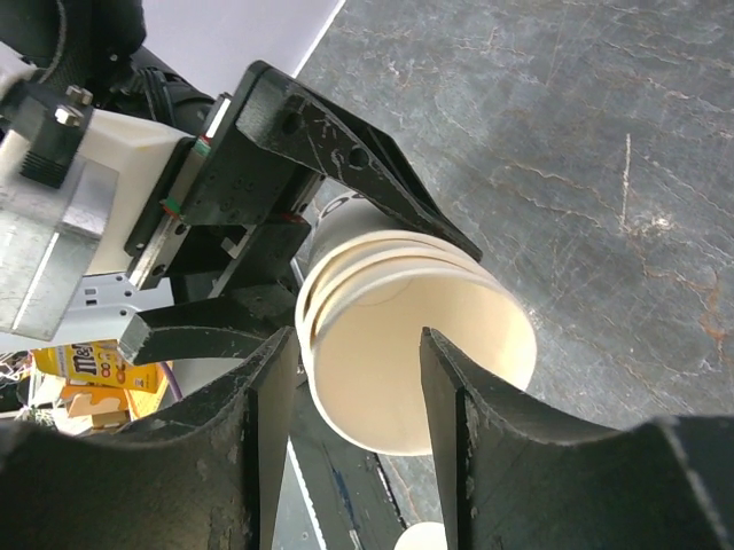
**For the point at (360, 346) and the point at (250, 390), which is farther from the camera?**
the point at (360, 346)

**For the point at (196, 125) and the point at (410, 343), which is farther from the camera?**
the point at (410, 343)

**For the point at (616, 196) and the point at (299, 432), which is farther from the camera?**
the point at (299, 432)

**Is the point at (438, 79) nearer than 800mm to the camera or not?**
yes

